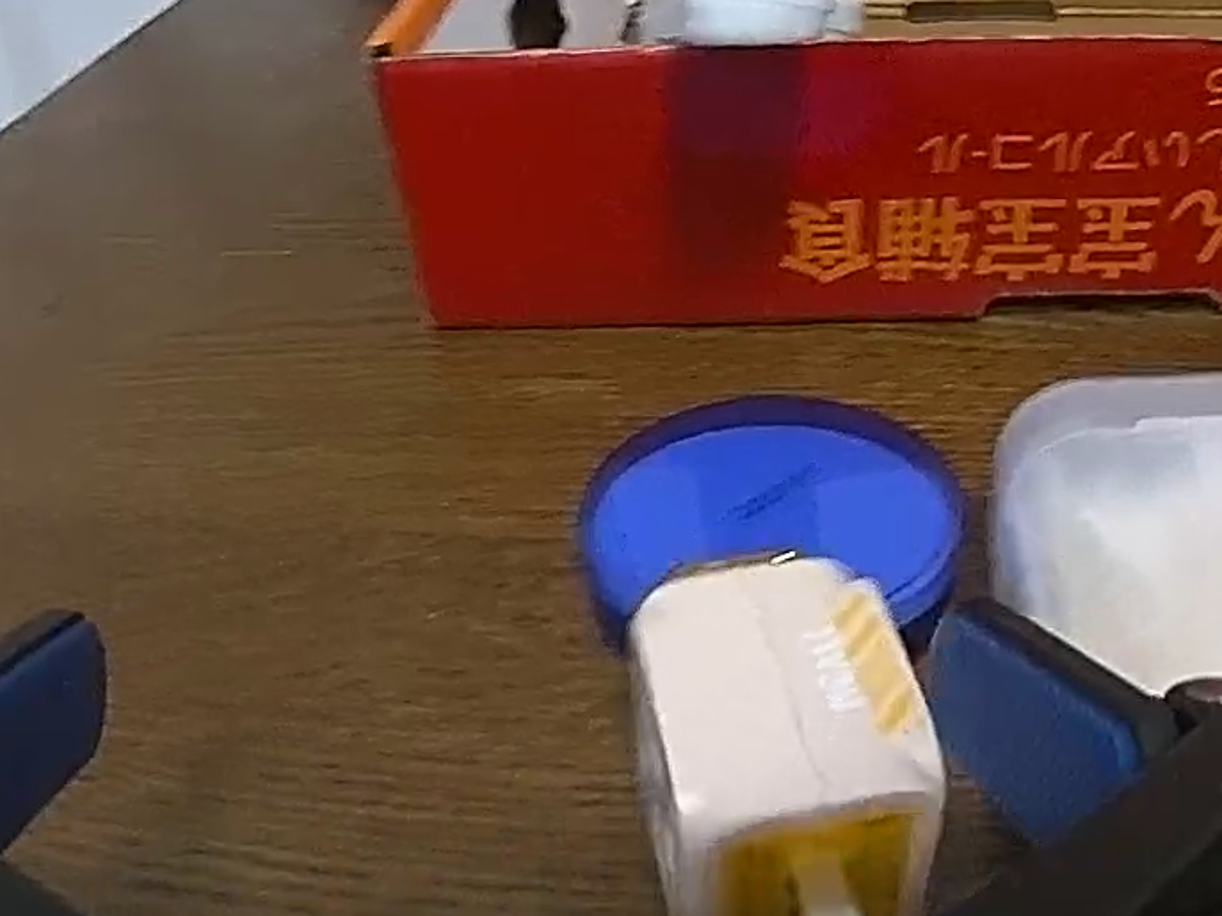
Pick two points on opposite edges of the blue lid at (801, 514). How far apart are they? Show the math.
Physical size ≈ 6.9 cm
Edge pixels: (578, 528), (963, 504)
Size in the image = √((963 − 578)² + (528 − 504)²) = 386 px
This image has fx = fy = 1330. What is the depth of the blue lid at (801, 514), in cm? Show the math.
Distance from the camera = focal length × physical size ÷ size in the image = 1330 × 6.9 ÷ 386 = 23.8 cm
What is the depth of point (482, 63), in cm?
28.4
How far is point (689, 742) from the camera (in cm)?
12.6
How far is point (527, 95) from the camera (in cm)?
28.6
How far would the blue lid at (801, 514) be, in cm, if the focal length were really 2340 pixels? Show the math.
Distance from the camera = focal length × physical size ÷ size in the image = 2340 × 6.9 ÷ 386 = 41.8 cm
